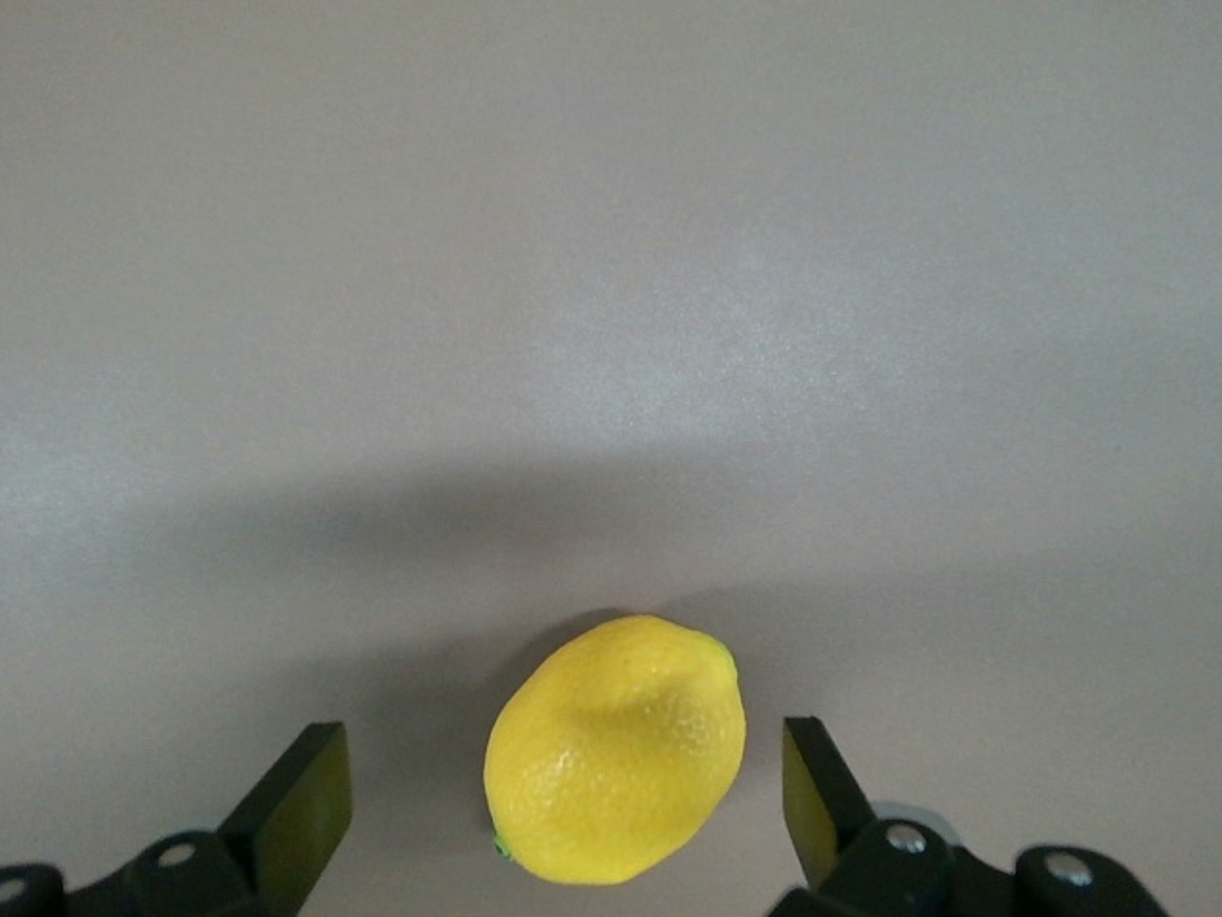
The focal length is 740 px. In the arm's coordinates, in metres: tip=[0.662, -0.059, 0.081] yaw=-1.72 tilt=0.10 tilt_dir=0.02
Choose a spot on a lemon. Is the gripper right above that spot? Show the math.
Lemon: pixel (613, 759)
Where the gripper would land: (580, 662)
Gap right in the picture ≈ 0.009 m
Gap up in the picture ≈ -0.022 m
Picture right, in the arm's axes = (cos(yaw), sin(yaw)) = (cos(-1.72), sin(-1.72)) = (-0.149, -0.989)
Picture up, in the arm's axes = (-sin(yaw), cos(yaw)) = (0.989, -0.149)
Move = gap right * picture right + gap up * picture up = 0.009 * (-0.149, -0.989) + (-0.022) * (0.989, -0.149) = (-0.023, -0.006) m
New position = tip + move = (0.662, -0.059) + (-0.023, -0.006) = (0.639, -0.065) m
Length of the move = sqrt((-0.023)^2 + (-0.006)^2) = 0.024 m
Lined up (within 0.02 m)? 0.024 >= 0.02, so no
